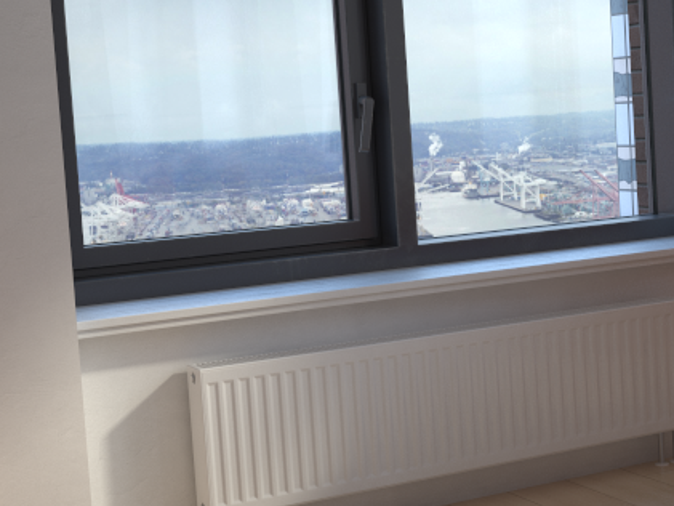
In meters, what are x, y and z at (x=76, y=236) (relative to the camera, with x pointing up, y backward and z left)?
(0.04, -3.55, 0.63)

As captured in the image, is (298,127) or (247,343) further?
(298,127)

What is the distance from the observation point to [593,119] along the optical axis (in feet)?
13.7

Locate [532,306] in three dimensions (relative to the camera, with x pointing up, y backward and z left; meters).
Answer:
(-0.14, -3.77, -0.52)

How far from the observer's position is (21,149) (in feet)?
10.1

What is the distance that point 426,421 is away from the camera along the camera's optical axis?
11.6 feet

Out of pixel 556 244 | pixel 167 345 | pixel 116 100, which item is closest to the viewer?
pixel 167 345

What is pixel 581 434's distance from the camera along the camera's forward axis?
373cm

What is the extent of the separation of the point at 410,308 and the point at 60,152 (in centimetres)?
100

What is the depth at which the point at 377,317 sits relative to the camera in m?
3.59

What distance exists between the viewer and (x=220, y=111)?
3.72 metres

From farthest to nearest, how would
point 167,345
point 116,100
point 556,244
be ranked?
point 556,244 → point 116,100 → point 167,345

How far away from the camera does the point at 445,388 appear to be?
3.56m

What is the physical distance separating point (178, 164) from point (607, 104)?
4.39ft

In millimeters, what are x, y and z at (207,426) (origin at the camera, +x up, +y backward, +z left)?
(-398, -3311, 295)

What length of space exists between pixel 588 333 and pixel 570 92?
2.67 feet

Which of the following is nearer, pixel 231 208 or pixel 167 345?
pixel 167 345

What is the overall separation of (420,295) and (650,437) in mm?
838

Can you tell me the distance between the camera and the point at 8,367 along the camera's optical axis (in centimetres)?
308

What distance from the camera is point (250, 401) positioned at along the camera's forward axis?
3.35 metres

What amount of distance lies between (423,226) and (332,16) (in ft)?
2.09

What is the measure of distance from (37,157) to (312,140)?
37.3 inches

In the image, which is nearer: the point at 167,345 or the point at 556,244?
the point at 167,345
